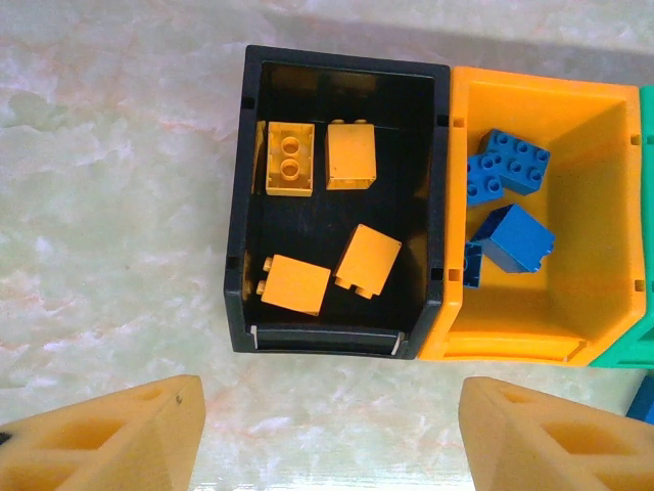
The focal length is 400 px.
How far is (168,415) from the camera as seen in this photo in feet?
0.246

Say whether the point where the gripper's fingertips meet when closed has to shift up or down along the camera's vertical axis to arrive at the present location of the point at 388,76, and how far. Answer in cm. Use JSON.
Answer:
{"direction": "up", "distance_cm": 12.9}

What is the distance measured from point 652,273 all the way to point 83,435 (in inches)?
11.31

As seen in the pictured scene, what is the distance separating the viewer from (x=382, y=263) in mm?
266

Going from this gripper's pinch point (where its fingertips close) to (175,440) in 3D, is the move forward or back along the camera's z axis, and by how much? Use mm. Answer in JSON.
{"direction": "back", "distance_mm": 17}

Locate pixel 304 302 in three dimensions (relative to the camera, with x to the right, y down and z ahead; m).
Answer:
(-0.015, 0.037, 0.260)

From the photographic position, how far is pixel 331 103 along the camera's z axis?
0.894 ft

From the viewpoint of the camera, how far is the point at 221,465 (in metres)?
0.280

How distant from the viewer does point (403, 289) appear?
268 millimetres

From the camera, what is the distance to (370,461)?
0.288m

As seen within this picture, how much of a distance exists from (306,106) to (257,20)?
0.309ft

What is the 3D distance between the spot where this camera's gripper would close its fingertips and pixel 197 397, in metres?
0.031

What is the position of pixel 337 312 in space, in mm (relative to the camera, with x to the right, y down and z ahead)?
(8, 49, 291)

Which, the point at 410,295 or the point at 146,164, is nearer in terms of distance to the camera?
the point at 410,295

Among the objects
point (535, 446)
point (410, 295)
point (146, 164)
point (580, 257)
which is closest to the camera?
point (535, 446)

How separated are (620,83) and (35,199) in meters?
0.467

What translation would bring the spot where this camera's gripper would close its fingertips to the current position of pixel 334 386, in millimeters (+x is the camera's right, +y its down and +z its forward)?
(4, 72, 196)

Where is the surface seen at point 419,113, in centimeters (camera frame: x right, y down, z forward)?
(6.0, -8.5, 26.0)

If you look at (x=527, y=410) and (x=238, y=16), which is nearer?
(x=527, y=410)

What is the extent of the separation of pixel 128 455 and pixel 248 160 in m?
0.179

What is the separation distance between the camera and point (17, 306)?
0.911ft

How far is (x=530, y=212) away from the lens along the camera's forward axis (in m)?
0.311

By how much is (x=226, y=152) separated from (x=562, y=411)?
0.901 ft

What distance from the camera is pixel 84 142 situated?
29.1cm

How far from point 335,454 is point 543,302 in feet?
0.631

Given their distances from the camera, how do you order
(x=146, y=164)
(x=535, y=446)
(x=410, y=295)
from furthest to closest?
(x=146, y=164) > (x=410, y=295) > (x=535, y=446)

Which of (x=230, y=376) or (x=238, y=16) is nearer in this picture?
(x=230, y=376)
